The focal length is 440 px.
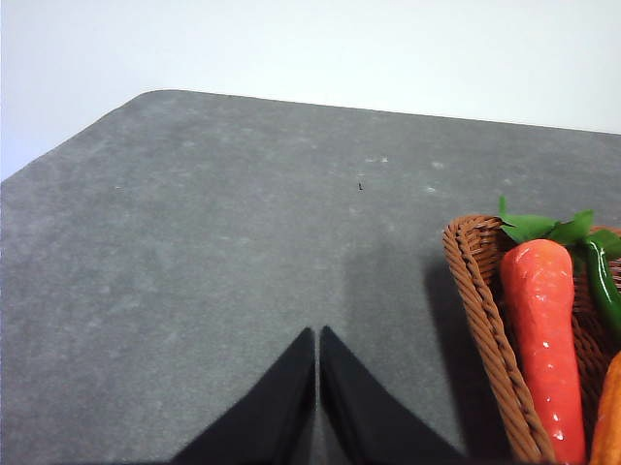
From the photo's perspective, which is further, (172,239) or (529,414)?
(172,239)

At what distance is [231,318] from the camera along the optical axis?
0.977 feet

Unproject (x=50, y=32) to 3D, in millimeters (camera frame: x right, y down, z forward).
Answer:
(-423, -311, 687)

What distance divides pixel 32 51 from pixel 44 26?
4.9cm

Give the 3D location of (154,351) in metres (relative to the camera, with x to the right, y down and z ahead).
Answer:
(-0.102, 0.073, 0.269)

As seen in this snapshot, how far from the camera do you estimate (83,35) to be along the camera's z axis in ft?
2.253

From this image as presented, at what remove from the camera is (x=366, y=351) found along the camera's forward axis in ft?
0.929

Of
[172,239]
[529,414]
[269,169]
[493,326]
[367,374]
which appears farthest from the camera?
[269,169]

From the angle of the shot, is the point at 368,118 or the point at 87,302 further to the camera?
the point at 368,118

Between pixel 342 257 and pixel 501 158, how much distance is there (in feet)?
1.112

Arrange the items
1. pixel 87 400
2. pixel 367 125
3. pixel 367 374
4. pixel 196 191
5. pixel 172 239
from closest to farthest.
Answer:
pixel 367 374
pixel 87 400
pixel 172 239
pixel 196 191
pixel 367 125

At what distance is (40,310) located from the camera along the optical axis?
0.944ft

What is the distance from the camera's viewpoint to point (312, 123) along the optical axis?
0.660 metres

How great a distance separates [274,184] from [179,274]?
0.173 metres

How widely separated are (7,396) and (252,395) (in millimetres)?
218

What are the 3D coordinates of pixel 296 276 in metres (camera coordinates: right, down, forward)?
(-0.021, 0.035, 0.342)

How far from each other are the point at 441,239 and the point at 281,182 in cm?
18.0

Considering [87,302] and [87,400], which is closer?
[87,400]

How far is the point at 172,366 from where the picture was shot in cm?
26.0

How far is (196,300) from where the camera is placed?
12.15 inches

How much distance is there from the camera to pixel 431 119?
721mm

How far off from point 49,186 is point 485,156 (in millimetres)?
514

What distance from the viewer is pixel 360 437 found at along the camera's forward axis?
74mm
